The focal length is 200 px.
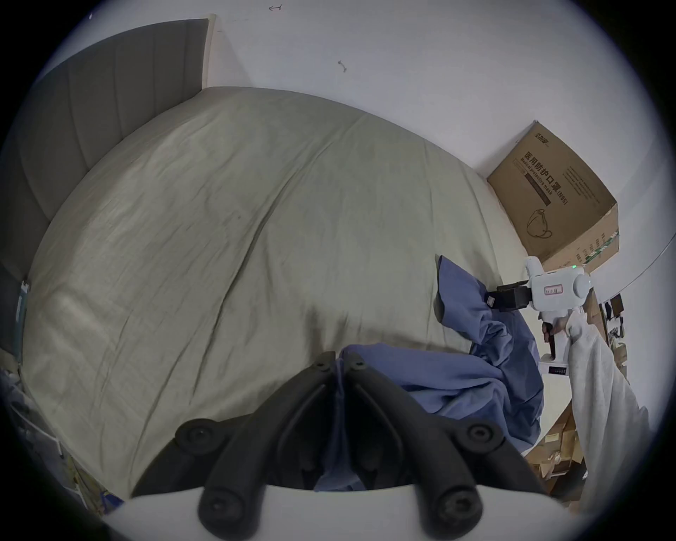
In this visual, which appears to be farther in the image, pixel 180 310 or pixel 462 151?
pixel 462 151

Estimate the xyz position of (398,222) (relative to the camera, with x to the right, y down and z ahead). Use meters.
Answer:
(0.105, -0.086, 0.336)

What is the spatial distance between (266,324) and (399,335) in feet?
0.520

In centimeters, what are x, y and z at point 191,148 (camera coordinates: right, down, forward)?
(-29.2, -24.5, 27.8)

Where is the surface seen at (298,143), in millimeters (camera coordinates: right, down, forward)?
(-85, -277, 371)

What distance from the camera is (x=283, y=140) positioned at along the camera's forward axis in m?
0.362

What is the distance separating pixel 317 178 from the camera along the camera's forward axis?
326 mm

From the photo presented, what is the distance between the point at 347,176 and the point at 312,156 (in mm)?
83

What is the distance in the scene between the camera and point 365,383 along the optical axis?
7.7 centimetres

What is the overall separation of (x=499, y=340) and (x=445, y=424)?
30.2 cm

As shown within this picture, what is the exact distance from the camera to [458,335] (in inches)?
10.46

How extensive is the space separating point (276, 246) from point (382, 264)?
5.73 inches

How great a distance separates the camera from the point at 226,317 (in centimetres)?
18.3

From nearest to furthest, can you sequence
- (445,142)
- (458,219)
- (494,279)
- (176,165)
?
(176,165) < (494,279) < (458,219) < (445,142)

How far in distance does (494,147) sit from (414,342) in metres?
1.101

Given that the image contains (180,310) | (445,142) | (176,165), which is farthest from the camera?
(445,142)

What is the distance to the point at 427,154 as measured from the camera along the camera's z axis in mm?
611

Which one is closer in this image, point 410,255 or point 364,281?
point 364,281

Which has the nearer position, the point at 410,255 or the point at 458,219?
the point at 410,255

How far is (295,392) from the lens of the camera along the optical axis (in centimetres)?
7.0

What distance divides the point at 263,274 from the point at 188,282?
8.9cm

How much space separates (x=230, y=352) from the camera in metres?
0.168

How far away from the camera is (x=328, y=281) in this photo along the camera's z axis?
239mm
